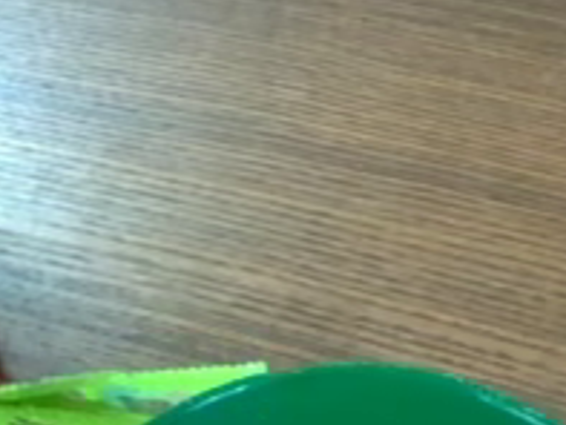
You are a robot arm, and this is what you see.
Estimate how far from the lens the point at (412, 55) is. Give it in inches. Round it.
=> 12 inches
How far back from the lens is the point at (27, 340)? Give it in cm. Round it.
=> 30 centimeters
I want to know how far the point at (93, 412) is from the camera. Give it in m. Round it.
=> 0.25 meters
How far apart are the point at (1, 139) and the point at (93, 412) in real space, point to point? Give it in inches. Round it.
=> 4 inches
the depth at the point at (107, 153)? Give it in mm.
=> 304 millimeters
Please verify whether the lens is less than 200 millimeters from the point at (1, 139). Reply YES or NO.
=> NO
